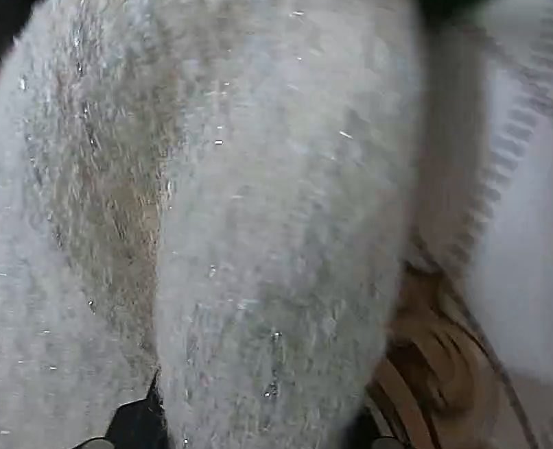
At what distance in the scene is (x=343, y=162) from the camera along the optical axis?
80 mm

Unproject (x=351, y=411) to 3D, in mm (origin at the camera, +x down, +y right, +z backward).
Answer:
(39, 16, -81)

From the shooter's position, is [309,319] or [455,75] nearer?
[309,319]

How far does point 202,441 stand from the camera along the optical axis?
0.260ft

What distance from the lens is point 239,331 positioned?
7.9 centimetres

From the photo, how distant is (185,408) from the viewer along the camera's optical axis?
0.081 meters

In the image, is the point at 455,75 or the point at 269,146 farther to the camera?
the point at 455,75

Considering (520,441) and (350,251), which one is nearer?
(350,251)

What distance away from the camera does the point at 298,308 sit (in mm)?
78

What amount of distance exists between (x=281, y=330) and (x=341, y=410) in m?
0.022

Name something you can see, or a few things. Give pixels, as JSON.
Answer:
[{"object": "fuzzy white sweater", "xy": [189, 179]}]

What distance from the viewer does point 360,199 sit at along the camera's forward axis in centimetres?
8.0

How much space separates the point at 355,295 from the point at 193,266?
3.3 cm

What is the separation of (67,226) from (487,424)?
17.3 cm

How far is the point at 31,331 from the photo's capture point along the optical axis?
0.131 metres

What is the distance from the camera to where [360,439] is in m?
0.081

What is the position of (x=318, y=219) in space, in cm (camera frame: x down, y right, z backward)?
(-0.1, 0.8, -7.9)

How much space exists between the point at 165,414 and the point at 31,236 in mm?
82
